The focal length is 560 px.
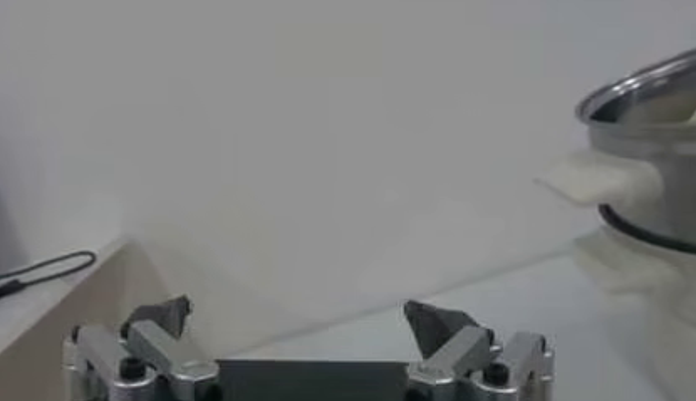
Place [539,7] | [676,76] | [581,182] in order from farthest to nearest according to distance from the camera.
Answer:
[539,7], [676,76], [581,182]

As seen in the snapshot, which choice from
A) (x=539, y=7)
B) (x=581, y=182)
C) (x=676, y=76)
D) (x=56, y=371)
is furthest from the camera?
(x=56, y=371)

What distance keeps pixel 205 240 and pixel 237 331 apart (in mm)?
134

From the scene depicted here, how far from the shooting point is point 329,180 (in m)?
0.721

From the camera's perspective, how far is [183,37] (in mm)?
681

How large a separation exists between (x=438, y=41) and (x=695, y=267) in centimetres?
44.0

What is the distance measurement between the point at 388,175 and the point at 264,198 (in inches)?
6.44

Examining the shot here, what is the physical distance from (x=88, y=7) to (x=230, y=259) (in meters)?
0.380

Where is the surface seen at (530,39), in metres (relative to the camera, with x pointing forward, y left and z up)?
(0.696, -0.218, 0.196)

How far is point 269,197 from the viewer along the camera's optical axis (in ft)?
2.370

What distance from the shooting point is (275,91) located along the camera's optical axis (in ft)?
2.288

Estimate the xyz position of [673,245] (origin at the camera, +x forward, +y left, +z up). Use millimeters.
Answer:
(333, -179, -25)

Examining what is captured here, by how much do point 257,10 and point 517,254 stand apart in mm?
455

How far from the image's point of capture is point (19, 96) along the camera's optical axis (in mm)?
689

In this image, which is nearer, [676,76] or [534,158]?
[676,76]

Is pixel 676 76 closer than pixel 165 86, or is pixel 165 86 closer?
pixel 676 76

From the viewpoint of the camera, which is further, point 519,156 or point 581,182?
point 519,156

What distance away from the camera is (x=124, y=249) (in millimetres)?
731

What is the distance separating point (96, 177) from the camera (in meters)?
0.711

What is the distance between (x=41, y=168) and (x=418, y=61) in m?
0.521

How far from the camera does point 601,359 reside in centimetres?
51.2

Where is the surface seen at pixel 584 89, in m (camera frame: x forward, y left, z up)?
(0.711, -0.285, 0.136)

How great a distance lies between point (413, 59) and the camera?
0.696 meters
